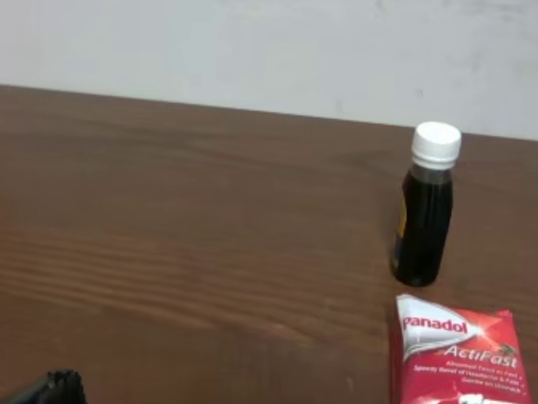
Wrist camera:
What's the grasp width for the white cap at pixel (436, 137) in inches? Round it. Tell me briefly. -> Best guess: 1 inch.
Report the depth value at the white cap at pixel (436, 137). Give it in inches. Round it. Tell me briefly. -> The depth is 13 inches.
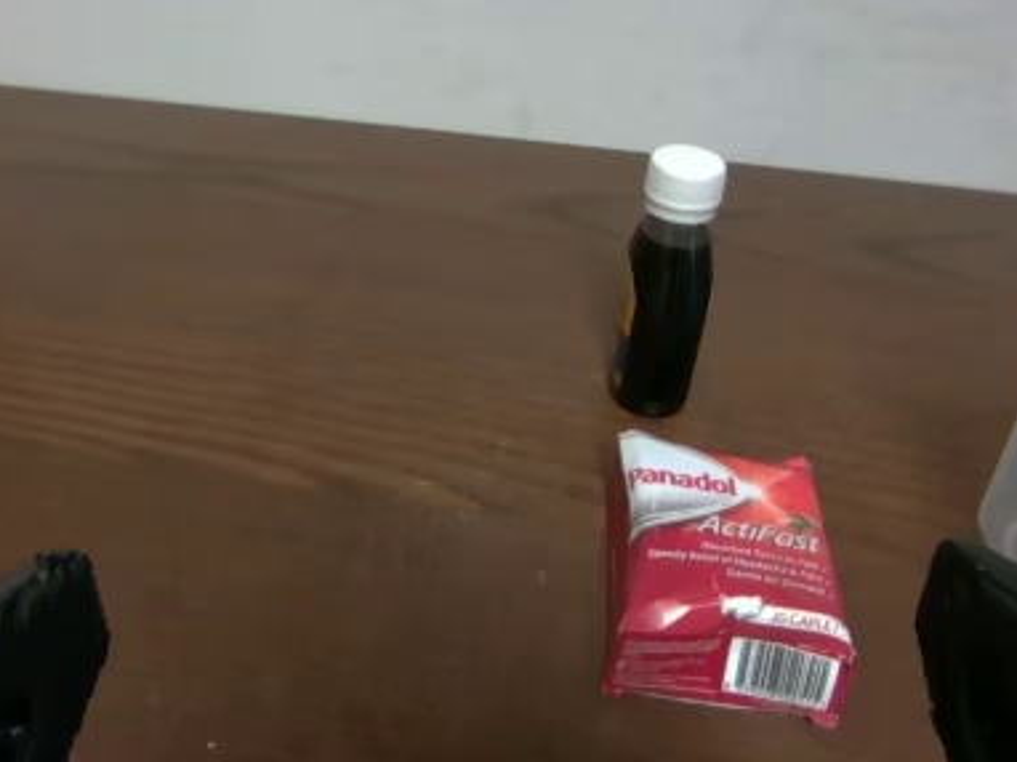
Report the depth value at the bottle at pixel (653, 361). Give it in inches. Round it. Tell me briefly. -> The depth is 14 inches.
